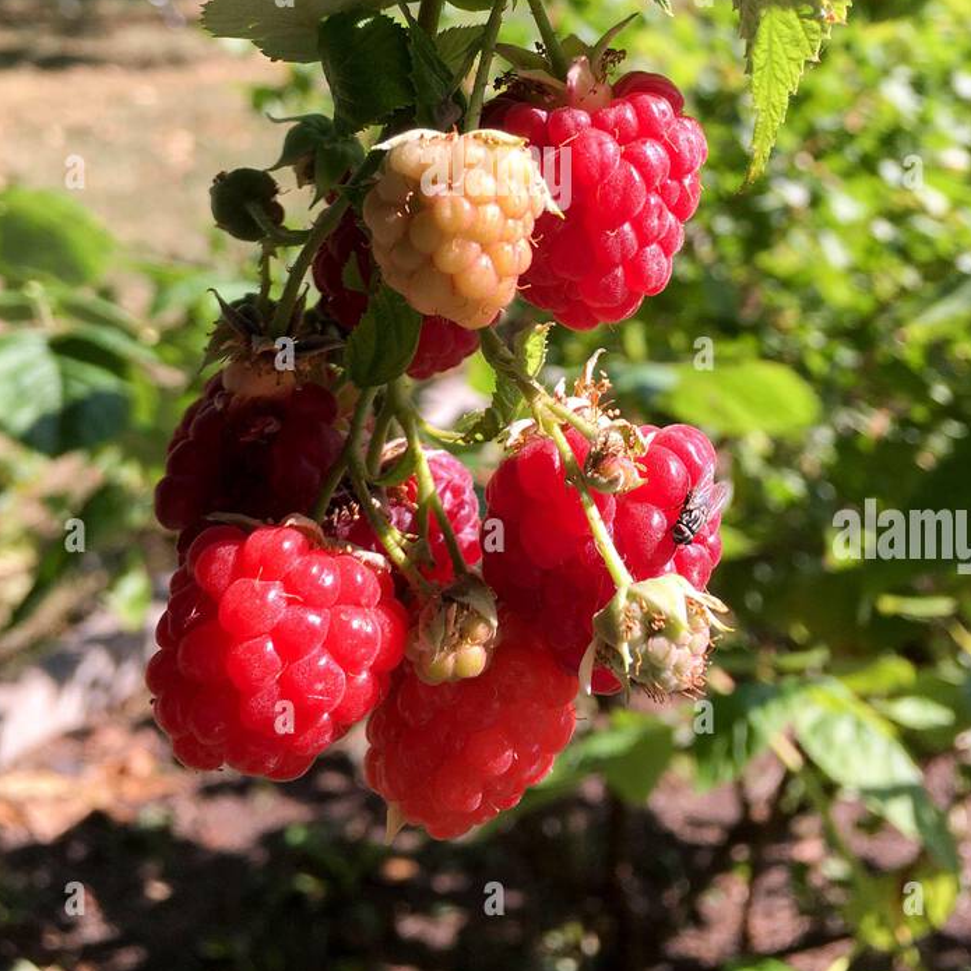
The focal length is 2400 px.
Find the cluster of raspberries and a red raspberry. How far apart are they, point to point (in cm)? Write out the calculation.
Cluster of raspberries: at (463, 576), depth ≈ 19.8 cm
Red raspberry: at (567, 551), depth ≈ 20.1 cm
Gap across the image ≈ 0.9 cm
Depth gap = 20.1 − 19.8 = 0.3 cm
Total distance = √(gap across the image² + depth gap²) = √(0.9² + 0.3²) = 0.9 cm
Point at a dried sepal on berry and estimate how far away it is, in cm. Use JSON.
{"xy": [660, 636], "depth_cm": 19.2}
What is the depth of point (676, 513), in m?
0.208
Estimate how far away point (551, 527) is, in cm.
20.2
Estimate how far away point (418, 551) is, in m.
0.203
